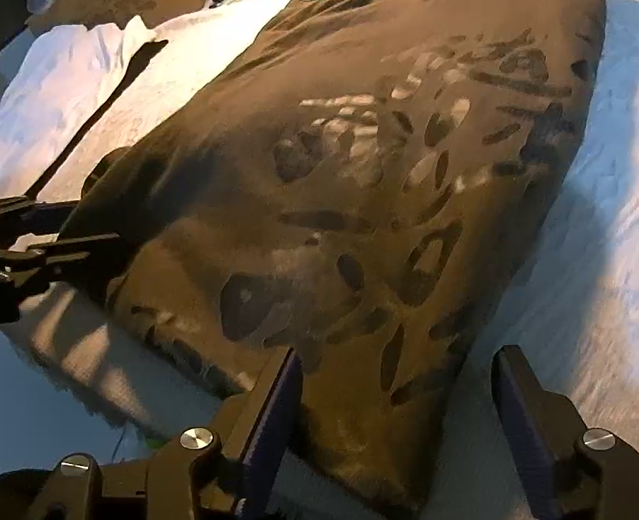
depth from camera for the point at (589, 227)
That's 5.3 inches.

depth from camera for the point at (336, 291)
That's 5.9 inches.

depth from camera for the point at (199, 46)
That's 16.5 inches.

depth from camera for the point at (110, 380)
That's 7.2 inches.

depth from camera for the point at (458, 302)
That's 4.5 inches.

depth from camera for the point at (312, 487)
That's 4.8 inches.

